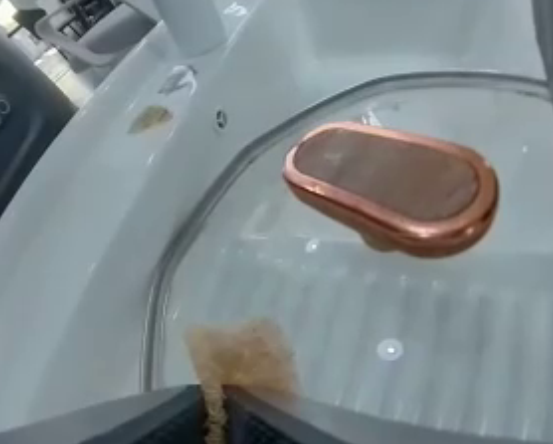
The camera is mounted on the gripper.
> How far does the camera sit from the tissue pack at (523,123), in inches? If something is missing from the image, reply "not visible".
not visible
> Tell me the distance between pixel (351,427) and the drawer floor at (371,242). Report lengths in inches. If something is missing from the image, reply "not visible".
not visible
